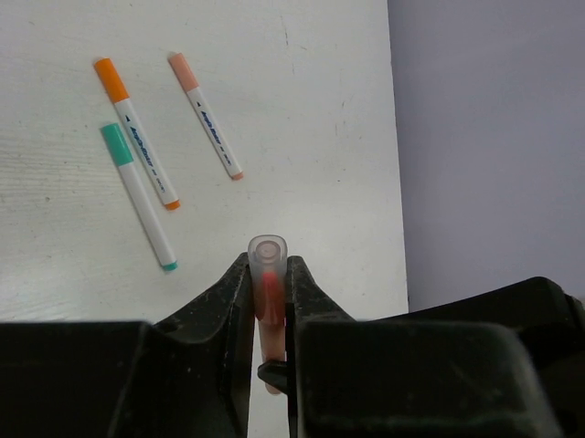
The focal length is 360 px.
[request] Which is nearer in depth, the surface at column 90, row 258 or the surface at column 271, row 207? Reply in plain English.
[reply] I'd say the surface at column 90, row 258.
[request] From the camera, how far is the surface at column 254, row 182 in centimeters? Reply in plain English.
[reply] The camera is 37.6 centimeters from the surface at column 254, row 182.
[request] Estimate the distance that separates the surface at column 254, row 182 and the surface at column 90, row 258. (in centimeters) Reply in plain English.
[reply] I get 17.4 centimeters.
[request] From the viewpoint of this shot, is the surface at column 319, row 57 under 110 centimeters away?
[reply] yes
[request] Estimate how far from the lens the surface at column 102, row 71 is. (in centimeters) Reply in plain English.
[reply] Depth: 26.0 centimeters.
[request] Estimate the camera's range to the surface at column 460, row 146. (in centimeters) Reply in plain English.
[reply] 61.2 centimeters, roughly.
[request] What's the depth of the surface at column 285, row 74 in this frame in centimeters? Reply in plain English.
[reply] Looks like 41.3 centimeters.
